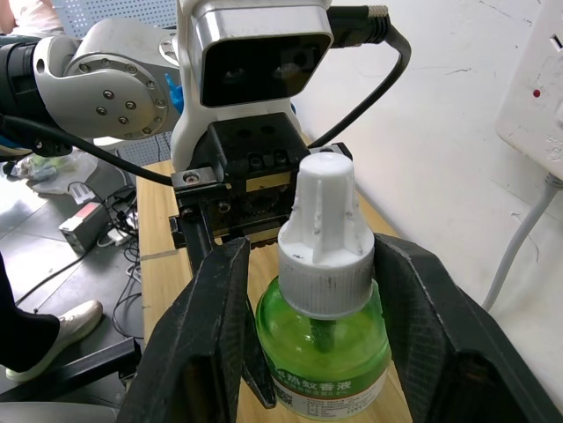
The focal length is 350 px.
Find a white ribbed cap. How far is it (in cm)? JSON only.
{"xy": [324, 239], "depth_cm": 8.9}
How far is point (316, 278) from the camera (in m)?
0.090
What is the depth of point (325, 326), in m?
0.100
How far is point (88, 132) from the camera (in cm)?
20.7
